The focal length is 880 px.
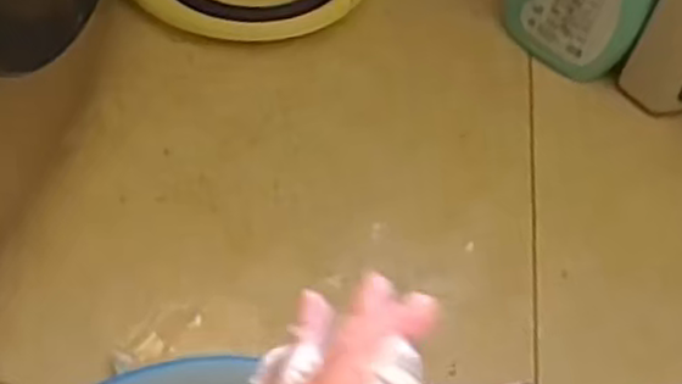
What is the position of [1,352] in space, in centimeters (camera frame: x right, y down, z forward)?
(-30.7, 14.6, 77.6)

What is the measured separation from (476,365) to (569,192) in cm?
25.3

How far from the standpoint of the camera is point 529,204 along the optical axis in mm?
973

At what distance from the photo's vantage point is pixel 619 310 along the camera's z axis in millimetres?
908

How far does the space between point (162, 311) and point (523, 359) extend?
34.3cm

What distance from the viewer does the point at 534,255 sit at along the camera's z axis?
930 millimetres

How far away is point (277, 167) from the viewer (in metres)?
0.956

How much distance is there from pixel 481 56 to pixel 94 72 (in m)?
0.469

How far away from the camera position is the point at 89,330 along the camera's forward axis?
2.678 feet

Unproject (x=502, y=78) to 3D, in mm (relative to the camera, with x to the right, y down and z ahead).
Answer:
(193, -137, 1086)

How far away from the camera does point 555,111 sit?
1065mm

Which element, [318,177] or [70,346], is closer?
[70,346]

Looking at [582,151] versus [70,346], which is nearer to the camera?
[70,346]

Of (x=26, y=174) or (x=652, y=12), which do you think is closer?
(x=26, y=174)

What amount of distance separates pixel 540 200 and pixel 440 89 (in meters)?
0.179

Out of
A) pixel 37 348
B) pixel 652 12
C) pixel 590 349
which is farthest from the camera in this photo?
pixel 652 12

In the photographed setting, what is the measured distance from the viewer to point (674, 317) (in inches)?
35.96

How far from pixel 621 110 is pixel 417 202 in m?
0.306

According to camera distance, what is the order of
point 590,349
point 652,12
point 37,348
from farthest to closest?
point 652,12 → point 590,349 → point 37,348

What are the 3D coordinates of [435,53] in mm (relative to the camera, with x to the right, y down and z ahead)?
(114, -170, 1094)

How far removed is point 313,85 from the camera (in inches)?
41.10

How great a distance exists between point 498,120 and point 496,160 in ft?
0.202

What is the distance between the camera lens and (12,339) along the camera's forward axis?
0.787 metres
